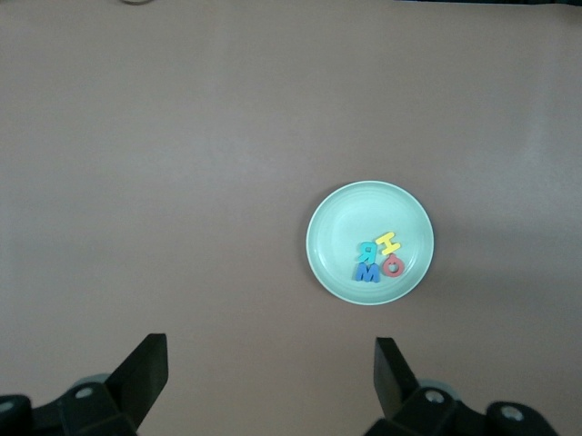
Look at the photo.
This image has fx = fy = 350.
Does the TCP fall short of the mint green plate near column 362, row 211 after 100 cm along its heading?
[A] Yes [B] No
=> B
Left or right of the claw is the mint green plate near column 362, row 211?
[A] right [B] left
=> A
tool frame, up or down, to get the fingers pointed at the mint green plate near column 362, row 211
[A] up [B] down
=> A
